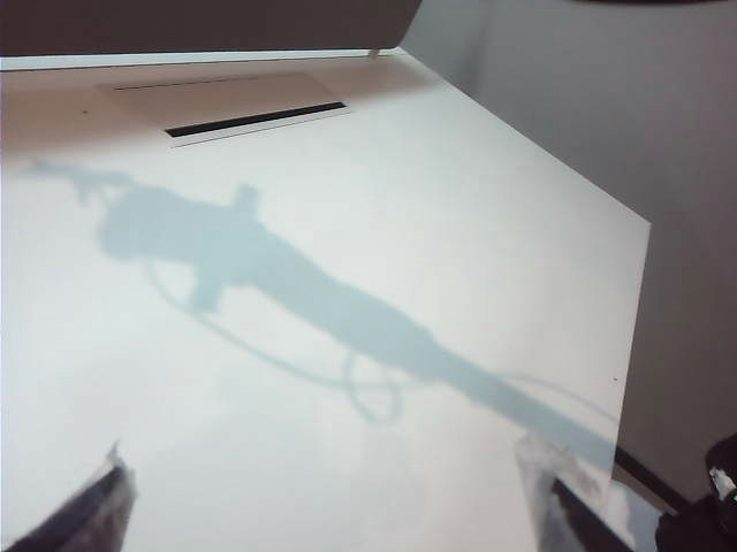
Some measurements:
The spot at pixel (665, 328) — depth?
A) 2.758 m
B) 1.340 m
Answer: B) 1.340 m
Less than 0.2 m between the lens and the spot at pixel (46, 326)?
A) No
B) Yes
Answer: A) No
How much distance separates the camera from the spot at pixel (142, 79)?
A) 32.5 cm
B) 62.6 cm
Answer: B) 62.6 cm
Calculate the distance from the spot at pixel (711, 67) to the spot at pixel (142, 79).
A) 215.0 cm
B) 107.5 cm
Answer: B) 107.5 cm
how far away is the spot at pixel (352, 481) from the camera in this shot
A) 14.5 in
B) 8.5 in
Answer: A) 14.5 in
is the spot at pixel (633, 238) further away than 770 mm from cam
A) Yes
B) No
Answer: A) Yes
